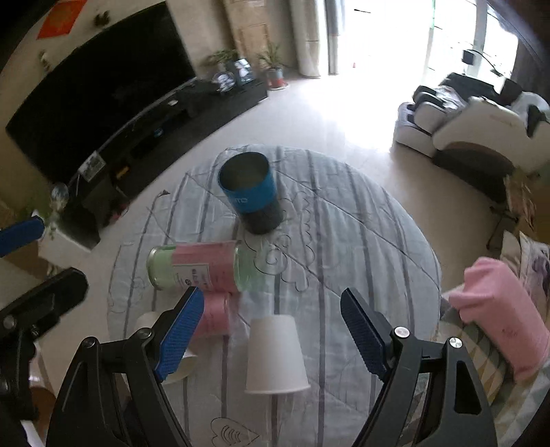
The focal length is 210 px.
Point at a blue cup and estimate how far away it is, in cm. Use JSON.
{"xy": [245, 177], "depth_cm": 24.7}
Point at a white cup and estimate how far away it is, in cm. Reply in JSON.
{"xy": [275, 370], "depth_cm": 17.9}
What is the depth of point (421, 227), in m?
1.013
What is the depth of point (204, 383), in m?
0.230
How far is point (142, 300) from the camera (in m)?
0.297
